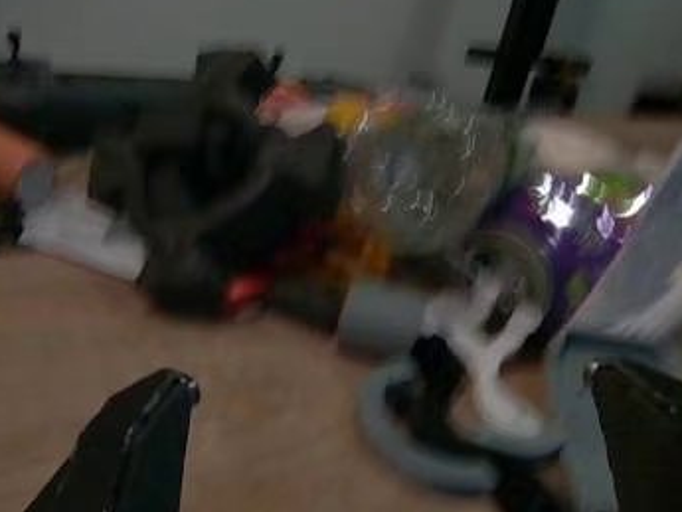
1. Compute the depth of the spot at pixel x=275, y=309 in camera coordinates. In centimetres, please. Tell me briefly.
The camera sees the spot at pixel x=275, y=309 at a depth of 33.3 cm.
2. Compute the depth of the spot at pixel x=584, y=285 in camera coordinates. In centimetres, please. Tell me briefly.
The camera sees the spot at pixel x=584, y=285 at a depth of 32.8 cm.
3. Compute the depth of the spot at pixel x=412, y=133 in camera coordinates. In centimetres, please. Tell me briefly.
The camera sees the spot at pixel x=412, y=133 at a depth of 31.2 cm.
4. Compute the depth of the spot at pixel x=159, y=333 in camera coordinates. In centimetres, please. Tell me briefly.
The camera sees the spot at pixel x=159, y=333 at a depth of 30.9 cm.
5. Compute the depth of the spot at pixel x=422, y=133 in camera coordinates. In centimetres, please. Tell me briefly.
The camera sees the spot at pixel x=422, y=133 at a depth of 31.1 cm.
